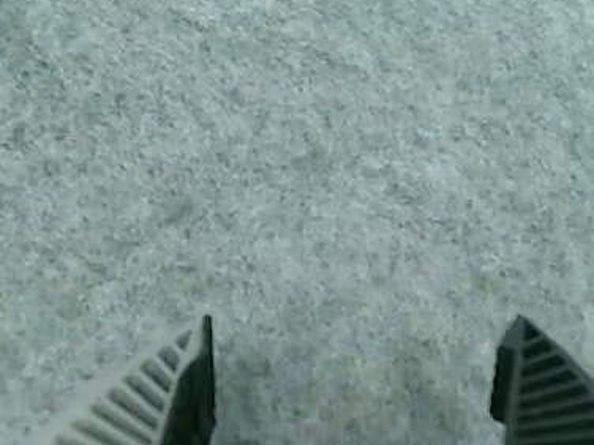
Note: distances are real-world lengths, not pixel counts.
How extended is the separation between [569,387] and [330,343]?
90 mm

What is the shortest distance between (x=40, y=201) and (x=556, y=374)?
0.12 m

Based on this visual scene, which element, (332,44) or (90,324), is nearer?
(90,324)

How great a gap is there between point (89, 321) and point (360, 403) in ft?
0.25

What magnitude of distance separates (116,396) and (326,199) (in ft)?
0.40

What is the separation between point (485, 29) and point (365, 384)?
0.16m

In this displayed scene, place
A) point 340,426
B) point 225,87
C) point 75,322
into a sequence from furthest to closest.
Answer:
point 225,87 → point 340,426 → point 75,322

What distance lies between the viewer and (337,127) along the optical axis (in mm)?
226

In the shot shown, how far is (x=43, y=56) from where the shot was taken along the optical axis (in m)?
0.19

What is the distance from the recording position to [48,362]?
161 millimetres

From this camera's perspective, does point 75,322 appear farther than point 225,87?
No

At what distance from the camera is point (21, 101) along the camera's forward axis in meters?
0.18

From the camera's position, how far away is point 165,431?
96 millimetres

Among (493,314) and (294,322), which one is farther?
(493,314)

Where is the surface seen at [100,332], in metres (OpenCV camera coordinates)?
(-0.047, 0.026, 0.169)

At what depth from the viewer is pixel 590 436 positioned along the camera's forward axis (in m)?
0.10

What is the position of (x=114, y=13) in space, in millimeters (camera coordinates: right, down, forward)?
(-53, -60, 205)

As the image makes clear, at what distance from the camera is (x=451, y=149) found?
246mm

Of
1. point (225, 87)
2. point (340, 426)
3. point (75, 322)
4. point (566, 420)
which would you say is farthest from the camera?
point (225, 87)

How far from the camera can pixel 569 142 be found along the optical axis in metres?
0.28

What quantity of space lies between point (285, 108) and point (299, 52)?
23mm

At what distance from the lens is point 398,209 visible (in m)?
0.22

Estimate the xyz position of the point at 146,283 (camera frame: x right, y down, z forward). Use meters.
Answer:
(-0.038, 0.015, 0.178)
